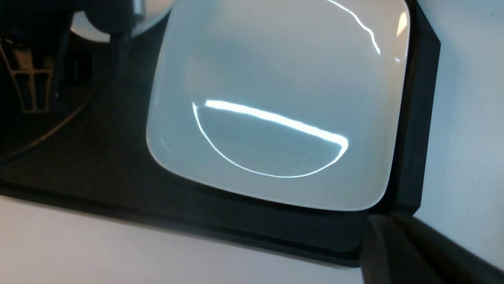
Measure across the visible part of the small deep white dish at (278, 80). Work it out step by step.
True size ≈ 24.9 cm
Edges: (154, 77), (399, 109)
Size in pixels = √((399 - 154)² + (109 - 77)²) = 247 px
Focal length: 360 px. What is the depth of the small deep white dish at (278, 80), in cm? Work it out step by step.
Distance = focal length · true size / size in pixels = 360 · 24.9 / 247 = 36.3 cm
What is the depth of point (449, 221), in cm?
37.5
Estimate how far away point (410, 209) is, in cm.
35.6
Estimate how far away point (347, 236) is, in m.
0.353
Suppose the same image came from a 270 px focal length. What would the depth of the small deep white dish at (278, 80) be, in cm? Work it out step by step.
Distance = focal length · true size / size in pixels = 270 · 24.9 / 247 = 27.2 cm
